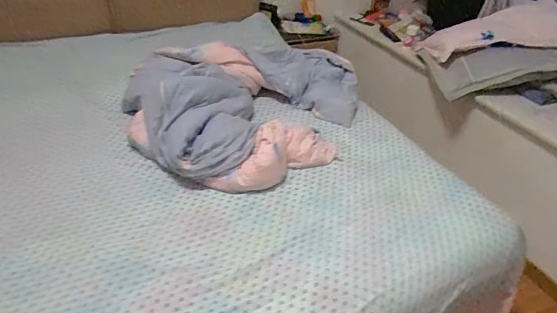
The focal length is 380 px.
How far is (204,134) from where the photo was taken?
1227 millimetres

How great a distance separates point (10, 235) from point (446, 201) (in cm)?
129.6

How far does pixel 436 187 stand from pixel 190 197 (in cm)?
81.9

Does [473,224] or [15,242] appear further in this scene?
[473,224]

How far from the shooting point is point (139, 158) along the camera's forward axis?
129.5 cm

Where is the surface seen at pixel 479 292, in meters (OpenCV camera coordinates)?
(0.589, 0.398, 1.108)

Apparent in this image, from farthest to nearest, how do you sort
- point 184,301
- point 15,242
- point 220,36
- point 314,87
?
point 220,36 > point 314,87 > point 15,242 > point 184,301

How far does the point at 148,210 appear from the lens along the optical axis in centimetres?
111.4

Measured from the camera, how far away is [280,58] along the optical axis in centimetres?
172.9

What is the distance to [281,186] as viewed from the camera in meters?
1.223

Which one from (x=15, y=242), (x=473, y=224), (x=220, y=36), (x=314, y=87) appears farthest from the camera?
(x=220, y=36)

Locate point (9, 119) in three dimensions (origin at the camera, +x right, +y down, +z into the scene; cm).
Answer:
(-115.5, -16.0, 162.4)

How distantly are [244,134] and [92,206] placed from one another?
1.679 feet

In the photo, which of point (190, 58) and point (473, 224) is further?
point (190, 58)

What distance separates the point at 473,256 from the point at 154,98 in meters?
1.121

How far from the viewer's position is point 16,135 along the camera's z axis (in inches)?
62.38

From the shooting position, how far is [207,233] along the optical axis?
3.468ft

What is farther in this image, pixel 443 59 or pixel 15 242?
pixel 443 59

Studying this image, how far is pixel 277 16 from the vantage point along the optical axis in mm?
2659

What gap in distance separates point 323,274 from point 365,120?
2.763 ft

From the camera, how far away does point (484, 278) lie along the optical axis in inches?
43.24

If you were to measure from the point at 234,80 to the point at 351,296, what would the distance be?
3.009ft

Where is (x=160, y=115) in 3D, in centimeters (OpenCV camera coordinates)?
(-37.9, -13.0, 121.9)
